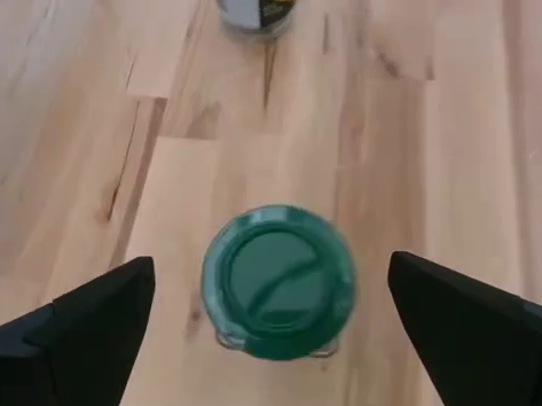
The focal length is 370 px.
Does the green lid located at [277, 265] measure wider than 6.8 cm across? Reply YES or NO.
NO.
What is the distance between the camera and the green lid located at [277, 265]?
10.6 cm.
